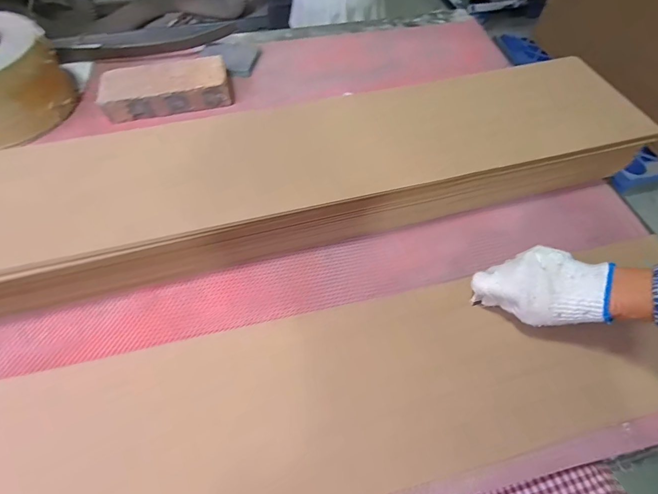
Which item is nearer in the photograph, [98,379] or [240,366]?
[98,379]

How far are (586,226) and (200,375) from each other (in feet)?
2.000

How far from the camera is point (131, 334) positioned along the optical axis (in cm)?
43.1

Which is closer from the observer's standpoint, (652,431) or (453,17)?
(652,431)

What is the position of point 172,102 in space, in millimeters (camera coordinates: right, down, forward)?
(-284, -261, 641)

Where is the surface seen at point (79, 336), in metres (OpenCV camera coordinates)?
(-0.305, 0.110, 0.431)

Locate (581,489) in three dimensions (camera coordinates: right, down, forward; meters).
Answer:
(0.301, 0.289, 0.401)

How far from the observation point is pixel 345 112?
52.4 cm

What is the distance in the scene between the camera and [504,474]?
396mm

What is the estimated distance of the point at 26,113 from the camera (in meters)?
0.599

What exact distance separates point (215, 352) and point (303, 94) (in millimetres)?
516

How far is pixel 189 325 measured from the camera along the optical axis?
439mm

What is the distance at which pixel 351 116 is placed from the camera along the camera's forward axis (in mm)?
525

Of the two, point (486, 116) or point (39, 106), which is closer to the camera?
point (486, 116)

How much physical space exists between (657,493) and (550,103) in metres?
1.315

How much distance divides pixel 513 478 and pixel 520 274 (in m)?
0.240

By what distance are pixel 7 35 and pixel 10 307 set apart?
0.486m

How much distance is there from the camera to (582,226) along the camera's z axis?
0.536 metres

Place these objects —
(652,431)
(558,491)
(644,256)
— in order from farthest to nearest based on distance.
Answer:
(644,256)
(558,491)
(652,431)

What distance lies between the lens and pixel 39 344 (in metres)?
0.430

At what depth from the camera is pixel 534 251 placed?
0.391 metres

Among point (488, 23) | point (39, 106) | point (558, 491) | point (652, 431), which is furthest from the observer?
point (488, 23)

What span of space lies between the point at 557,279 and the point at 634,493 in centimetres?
127.2
